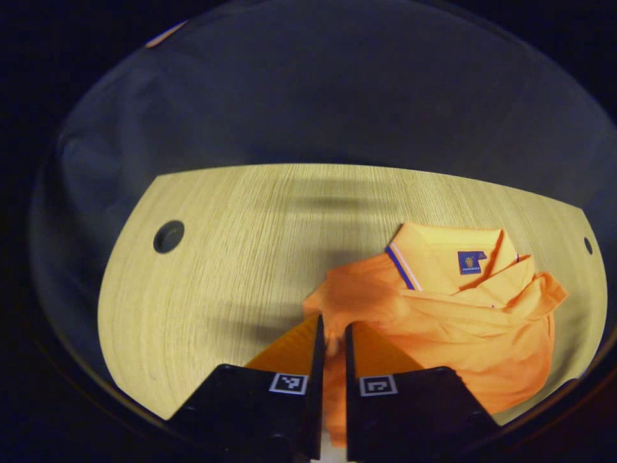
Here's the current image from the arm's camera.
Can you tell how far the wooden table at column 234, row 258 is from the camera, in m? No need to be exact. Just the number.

0.23

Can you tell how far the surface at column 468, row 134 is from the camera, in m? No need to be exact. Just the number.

0.18

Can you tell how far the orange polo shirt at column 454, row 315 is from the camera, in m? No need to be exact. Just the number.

0.15

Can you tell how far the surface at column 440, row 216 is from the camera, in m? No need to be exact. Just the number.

0.23

